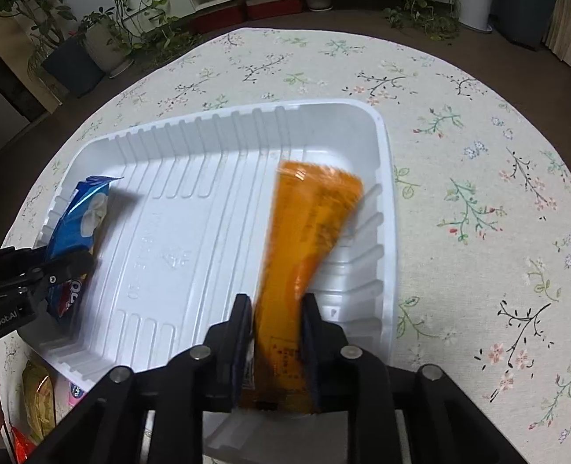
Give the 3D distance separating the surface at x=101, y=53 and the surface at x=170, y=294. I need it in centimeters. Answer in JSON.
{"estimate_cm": 213.3}
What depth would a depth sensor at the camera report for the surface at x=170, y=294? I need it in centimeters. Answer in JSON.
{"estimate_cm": 15.2}
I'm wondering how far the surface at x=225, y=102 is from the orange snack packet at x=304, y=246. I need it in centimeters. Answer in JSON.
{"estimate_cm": 18.5}
